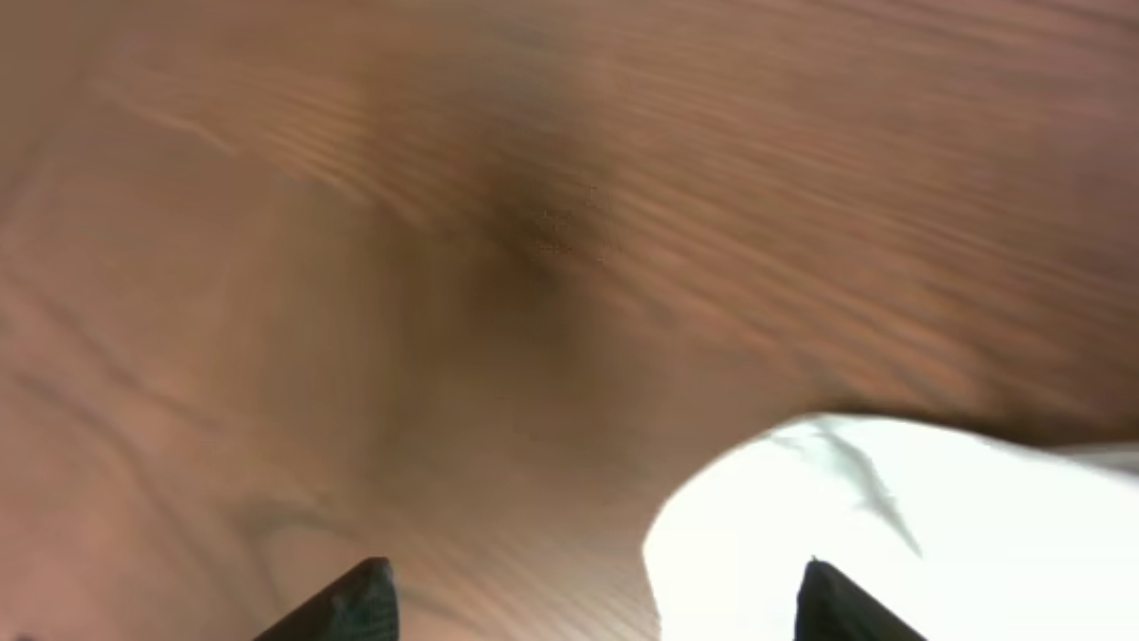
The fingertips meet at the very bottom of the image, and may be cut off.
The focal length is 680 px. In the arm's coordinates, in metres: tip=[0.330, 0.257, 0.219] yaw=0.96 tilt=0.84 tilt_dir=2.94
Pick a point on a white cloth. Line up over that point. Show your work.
White cloth: at (1077, 572)
Going straight down, the gripper lands at: (811, 607)
Offset right in the picture ≈ 0.098 m
Offset up in the picture ≈ 0.013 m
Picture right, in the arm's axes = (cos(yaw), sin(yaw)) = (cos(0.96), sin(0.96)) = (0.574, 0.819)
Picture up, in the arm's axes = (-sin(yaw), cos(yaw)) = (-0.819, 0.574)
Move = offset right × picture right + offset up × picture up = 0.098 × (0.574, 0.819) + 0.013 × (-0.819, 0.574) = (0.046, 0.088) m
Target = tip + move = (0.330, 0.257) + (0.046, 0.088) = (0.376, 0.345) m
Distance to move = √(0.046² + 0.088²) = 0.099 m
Already lined up (within 0.02 m)? 0.099 ≥ 0.02, so no
